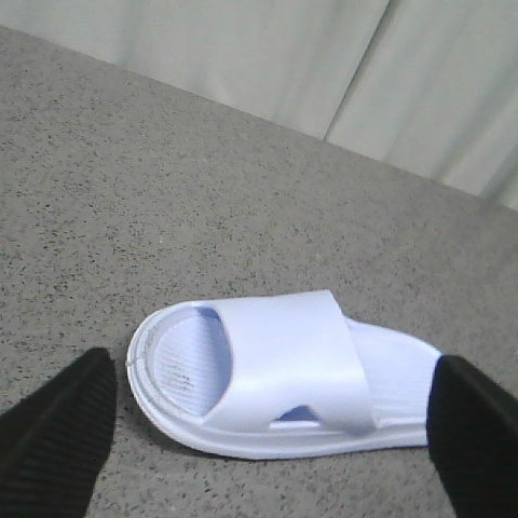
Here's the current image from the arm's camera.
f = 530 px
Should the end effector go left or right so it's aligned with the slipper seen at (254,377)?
left

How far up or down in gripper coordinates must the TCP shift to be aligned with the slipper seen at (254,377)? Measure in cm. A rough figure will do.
9cm down

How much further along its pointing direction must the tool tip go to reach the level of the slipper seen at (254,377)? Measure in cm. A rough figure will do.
approximately 14cm

